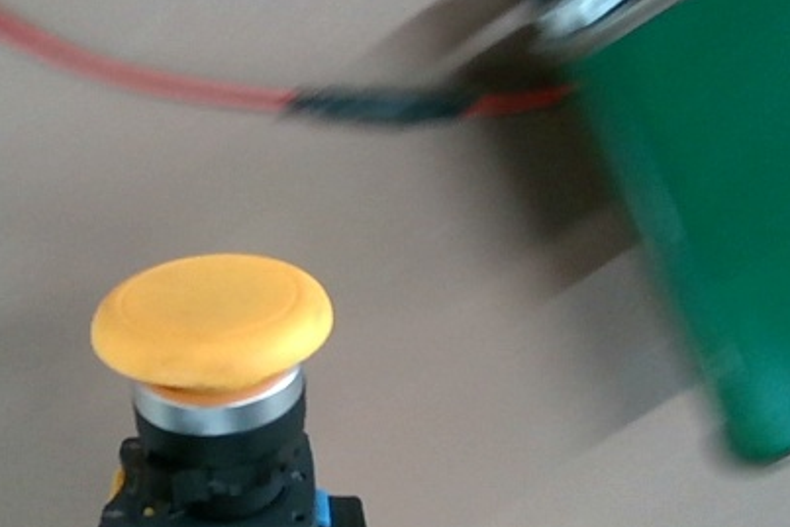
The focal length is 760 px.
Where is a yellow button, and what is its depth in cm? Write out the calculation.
Position in the image: (220, 322)
Edges: (93, 325), (330, 325)
Size in pixels = 330 − 93 = 237 px
Actual size ≈ 3.9 cm
Depth = focal length × actual size / size in pixels = 760 × 3.9 / 237 = 12.5 cm
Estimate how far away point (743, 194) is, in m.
0.207
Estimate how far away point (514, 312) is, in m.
0.285
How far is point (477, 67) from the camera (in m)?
0.254
